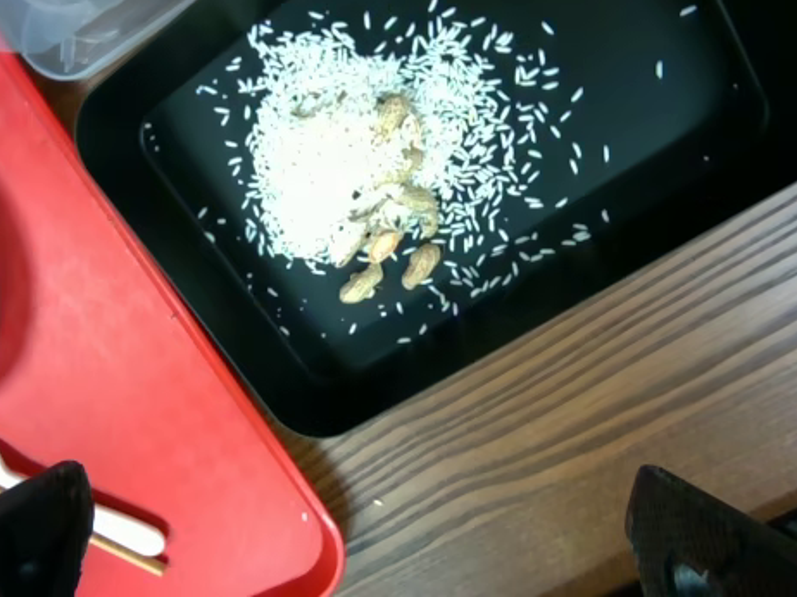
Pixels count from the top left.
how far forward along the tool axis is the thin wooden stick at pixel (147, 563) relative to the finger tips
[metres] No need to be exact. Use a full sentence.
The fingertips would come level with the thin wooden stick at pixel (147, 563) after a forward move of 0.17 m.
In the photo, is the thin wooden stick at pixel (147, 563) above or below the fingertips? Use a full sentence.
In the photo, the thin wooden stick at pixel (147, 563) is below the fingertips.
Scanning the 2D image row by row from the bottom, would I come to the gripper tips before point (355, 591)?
No.
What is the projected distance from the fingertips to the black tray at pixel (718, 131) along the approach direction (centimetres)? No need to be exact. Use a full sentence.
In the pointing direction, the distance still to close between the jaws and the black tray at pixel (718, 131) is 18 cm.
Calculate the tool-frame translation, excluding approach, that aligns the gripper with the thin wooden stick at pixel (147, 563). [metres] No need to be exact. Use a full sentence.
The in-plane displacement from the gripper axis to the thin wooden stick at pixel (147, 563) amounts to 0.13 m left and 0.23 m down.
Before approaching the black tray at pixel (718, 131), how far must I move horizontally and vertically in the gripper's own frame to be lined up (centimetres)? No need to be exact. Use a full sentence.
Aligning the claw with the black tray at pixel (718, 131) in the end effector's frame takes 16 cm right and 3 cm up.
